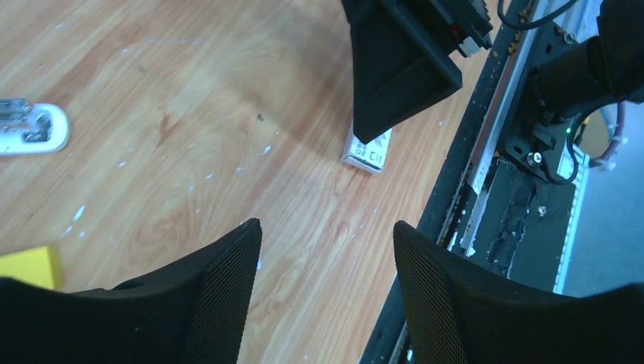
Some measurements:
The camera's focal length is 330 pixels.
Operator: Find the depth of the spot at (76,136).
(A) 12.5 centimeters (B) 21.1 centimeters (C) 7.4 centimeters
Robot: (B)
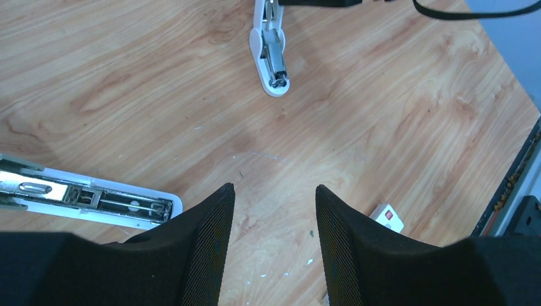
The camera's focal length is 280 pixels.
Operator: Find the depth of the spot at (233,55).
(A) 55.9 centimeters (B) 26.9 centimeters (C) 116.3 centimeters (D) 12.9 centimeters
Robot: (B)
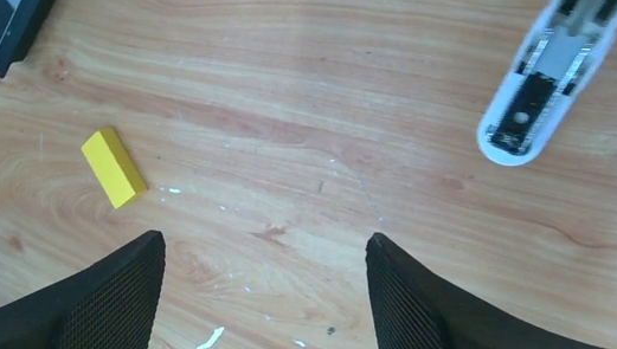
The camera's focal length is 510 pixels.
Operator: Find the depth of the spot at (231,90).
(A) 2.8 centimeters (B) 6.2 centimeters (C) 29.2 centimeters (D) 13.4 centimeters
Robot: (C)
